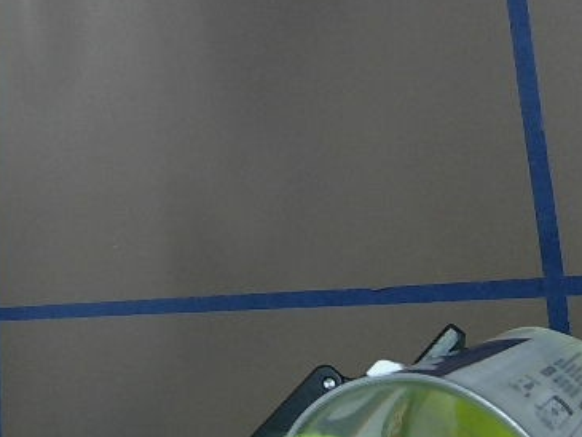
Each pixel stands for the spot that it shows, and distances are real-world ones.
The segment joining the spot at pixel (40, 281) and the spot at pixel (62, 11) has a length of 19.9cm.
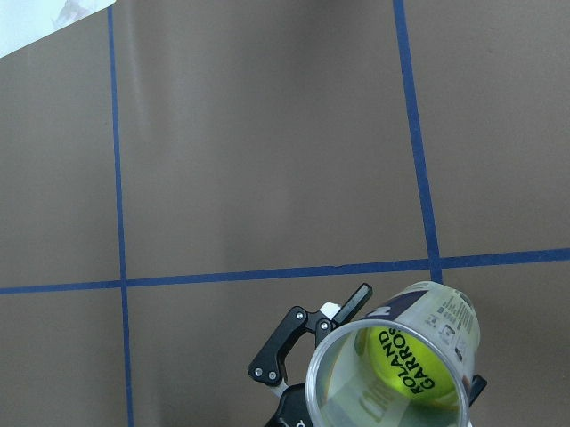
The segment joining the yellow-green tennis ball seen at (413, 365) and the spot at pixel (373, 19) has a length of 33.6cm.
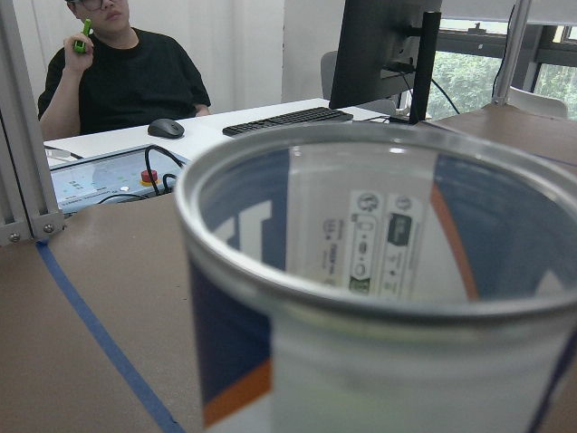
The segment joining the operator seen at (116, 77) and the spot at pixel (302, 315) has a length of 130.0cm.
